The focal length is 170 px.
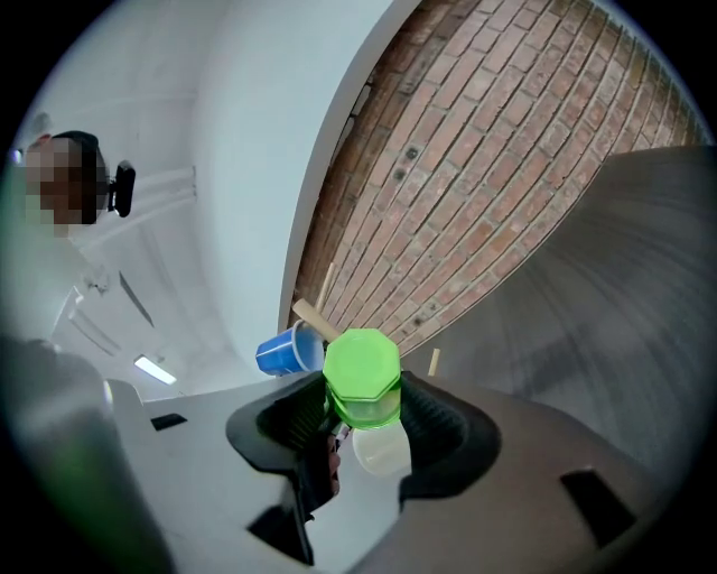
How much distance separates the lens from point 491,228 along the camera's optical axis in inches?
15.39

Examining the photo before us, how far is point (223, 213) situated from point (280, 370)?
116.4 cm

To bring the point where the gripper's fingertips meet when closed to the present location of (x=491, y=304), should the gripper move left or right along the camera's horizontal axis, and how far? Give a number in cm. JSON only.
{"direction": "right", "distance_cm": 37.8}

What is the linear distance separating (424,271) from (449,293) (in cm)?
11.4

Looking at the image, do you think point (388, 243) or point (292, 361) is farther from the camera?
point (388, 243)

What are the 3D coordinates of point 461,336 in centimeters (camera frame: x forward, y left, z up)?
(45.9, -29.7, -14.4)

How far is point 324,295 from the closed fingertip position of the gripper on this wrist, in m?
0.137

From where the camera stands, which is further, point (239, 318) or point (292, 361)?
point (239, 318)

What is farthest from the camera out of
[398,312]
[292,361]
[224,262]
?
[224,262]

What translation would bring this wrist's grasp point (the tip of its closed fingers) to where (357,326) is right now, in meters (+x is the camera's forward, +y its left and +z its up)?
(0.747, 0.015, -0.140)

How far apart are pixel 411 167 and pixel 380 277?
0.394 m

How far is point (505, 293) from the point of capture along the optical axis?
1.253 feet

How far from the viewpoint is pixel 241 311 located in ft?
4.702

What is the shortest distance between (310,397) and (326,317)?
906 millimetres

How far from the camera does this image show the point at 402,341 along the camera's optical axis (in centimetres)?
74.3

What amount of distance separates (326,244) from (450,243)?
49.6 centimetres

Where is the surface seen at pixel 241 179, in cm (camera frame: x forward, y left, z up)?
(61.9, 57.1, 51.6)

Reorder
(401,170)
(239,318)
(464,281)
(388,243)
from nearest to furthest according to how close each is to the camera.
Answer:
1. (401,170)
2. (464,281)
3. (388,243)
4. (239,318)

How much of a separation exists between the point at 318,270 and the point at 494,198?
748 mm

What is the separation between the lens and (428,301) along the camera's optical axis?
1.946 feet

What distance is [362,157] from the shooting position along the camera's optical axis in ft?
1.565

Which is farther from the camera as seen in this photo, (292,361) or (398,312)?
(398,312)

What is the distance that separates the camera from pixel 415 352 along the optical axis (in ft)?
2.261

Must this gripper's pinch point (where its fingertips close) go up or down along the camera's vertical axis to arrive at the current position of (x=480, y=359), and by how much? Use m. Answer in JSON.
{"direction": "down", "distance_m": 0.104}

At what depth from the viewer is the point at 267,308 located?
1043 millimetres

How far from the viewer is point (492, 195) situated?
353 millimetres

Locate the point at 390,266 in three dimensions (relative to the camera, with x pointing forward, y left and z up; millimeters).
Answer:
(611, -103, 84)
